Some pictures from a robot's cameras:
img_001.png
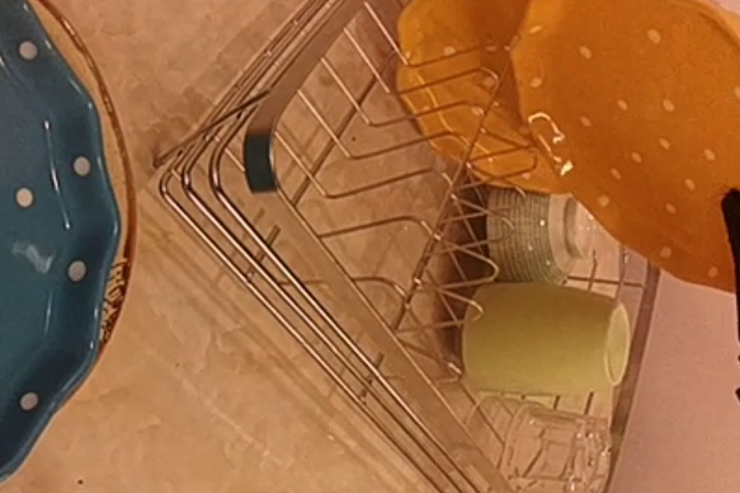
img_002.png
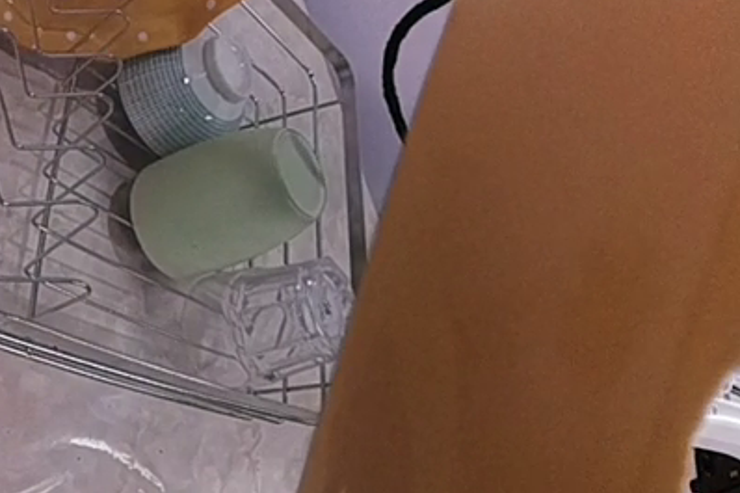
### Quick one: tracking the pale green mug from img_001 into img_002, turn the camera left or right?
left

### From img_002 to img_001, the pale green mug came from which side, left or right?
left

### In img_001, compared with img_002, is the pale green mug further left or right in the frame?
right

